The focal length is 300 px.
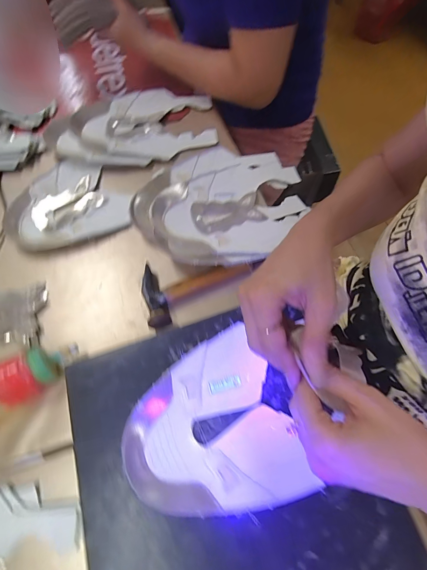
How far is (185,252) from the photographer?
0.40m

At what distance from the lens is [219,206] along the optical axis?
45.7cm

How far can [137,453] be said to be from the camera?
0.992 feet

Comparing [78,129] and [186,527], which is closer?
[186,527]

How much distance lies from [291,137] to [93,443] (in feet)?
2.21

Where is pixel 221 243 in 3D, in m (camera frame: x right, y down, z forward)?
(0.011, -0.059, 0.419)

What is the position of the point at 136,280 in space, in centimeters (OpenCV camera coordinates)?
(-10.9, -0.7, 41.9)

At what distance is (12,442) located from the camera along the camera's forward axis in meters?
0.34

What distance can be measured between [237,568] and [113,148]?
58.6cm

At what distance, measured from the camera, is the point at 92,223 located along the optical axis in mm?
456

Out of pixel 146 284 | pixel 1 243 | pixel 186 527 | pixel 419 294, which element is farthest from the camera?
pixel 1 243

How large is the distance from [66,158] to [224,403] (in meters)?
0.47

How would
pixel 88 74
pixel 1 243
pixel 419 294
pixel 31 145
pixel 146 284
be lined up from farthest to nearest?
pixel 88 74, pixel 31 145, pixel 1 243, pixel 146 284, pixel 419 294

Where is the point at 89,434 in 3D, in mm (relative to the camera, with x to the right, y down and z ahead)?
(-137, 166, 328)

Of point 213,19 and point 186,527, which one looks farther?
point 213,19

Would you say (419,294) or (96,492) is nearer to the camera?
(419,294)

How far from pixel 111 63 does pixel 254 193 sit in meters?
0.46

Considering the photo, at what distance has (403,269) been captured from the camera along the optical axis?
22.8 centimetres

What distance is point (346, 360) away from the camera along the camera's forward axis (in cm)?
28.4

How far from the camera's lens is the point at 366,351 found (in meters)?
0.35

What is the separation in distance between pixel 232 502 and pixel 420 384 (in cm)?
21.9

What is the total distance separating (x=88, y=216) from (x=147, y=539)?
0.42 meters

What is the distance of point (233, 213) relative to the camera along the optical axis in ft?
1.48
